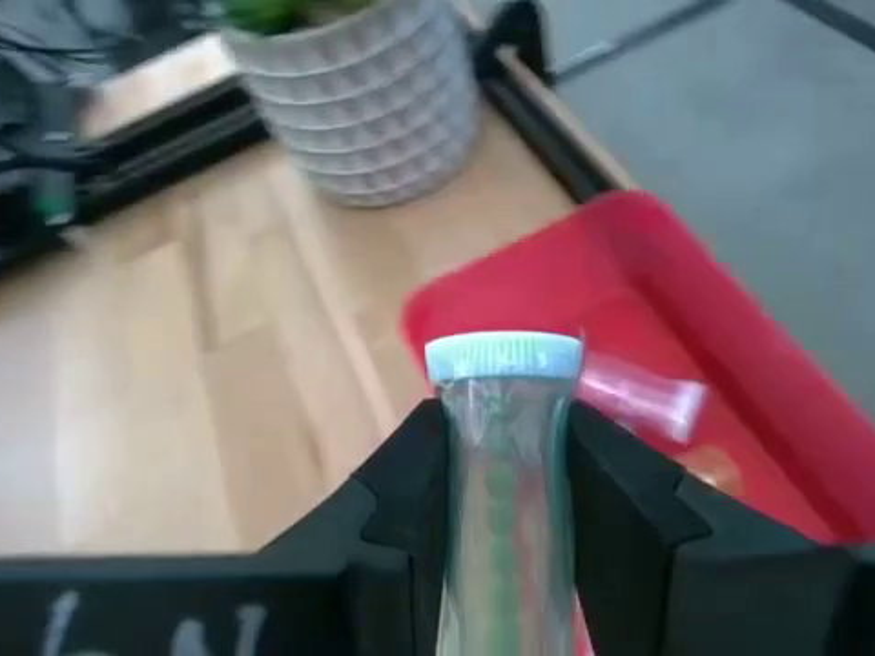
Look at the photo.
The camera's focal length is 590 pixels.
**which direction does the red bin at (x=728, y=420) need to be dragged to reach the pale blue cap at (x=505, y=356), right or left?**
Left.

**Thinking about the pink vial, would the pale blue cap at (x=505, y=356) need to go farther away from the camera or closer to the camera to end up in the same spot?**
Farther.

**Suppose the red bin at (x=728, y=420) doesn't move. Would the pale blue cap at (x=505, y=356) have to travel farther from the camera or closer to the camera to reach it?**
Farther.

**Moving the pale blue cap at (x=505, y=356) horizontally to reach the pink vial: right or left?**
Right.

